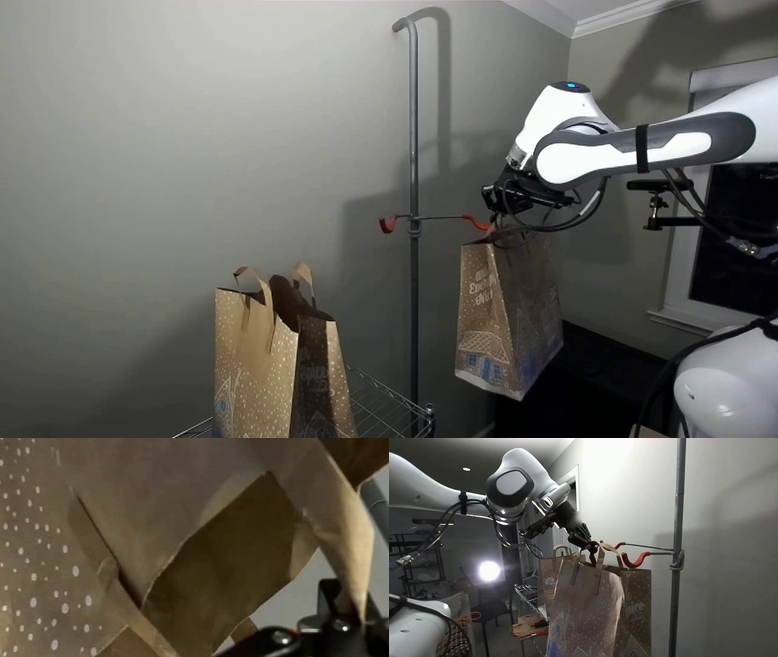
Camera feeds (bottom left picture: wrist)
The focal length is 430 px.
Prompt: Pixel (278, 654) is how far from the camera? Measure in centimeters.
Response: 11.1cm

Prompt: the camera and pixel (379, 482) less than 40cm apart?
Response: no

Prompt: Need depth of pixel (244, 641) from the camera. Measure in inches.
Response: 4.7in

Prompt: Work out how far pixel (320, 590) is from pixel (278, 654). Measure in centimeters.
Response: 5.4cm

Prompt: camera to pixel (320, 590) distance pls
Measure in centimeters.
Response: 15.7cm

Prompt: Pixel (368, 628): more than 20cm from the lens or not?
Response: no

